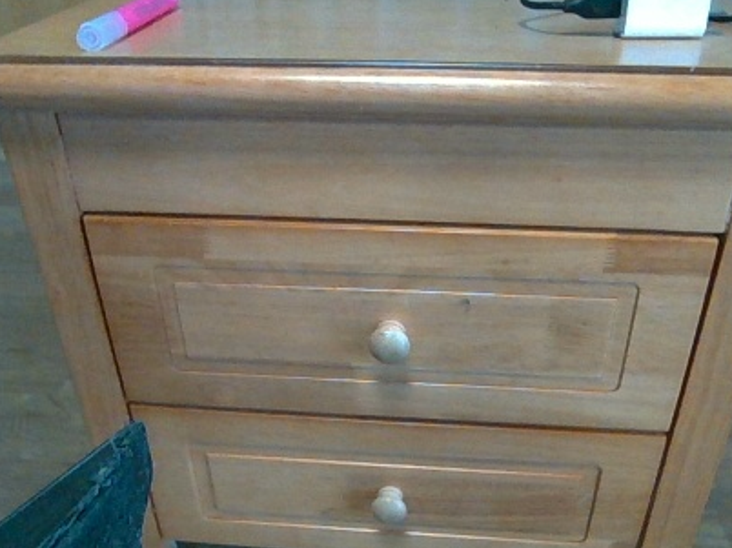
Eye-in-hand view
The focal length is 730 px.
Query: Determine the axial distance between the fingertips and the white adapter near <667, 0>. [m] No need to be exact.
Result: Around 0.35m to go.
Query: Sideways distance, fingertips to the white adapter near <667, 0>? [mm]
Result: 153mm to the right, roughly.
